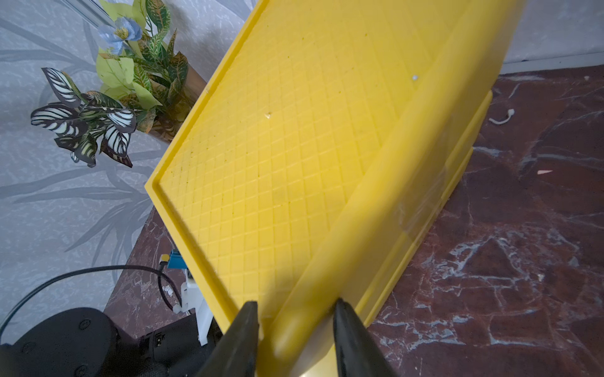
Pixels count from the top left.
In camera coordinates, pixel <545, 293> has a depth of 20.6 centimetres.
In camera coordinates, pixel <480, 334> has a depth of 21.8 centimetres.
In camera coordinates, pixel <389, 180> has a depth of 8.8 centimetres.
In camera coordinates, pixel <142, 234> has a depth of 58.7 centimetres.
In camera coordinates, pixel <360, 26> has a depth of 12.6 centimetres.
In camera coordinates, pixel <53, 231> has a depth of 50.9 centimetres.
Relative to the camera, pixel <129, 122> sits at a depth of 31.1 centimetres.
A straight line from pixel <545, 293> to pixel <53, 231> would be 88.0 centimetres long.
